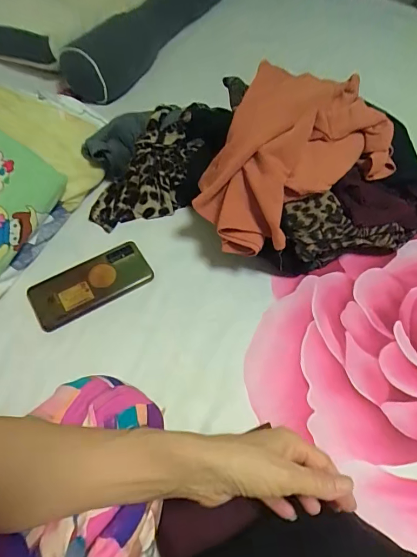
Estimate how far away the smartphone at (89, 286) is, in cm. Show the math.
Edges: (34, 312), (144, 257)
Actual size across the line of sight ≈ 16.8 cm
Size in pixels = √((144 - 34)² + (312 - 257)²) = 123 px
Focal length ≈ 390 px
Distance from the camera = focal length × actual size / size in pixels = 390 × 16.8 / 123 = 53.3 cm
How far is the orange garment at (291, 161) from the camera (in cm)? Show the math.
Edges: (192, 207), (359, 91)
Actual size across the line of sight ≈ 27.1 cm
Size in pixels = √((359 - 192)² + (207 - 91)²) = 203 px
Distance from the camera = focal length × actual size / size in pixels = 390 × 27.1 / 203 = 52.1 cm
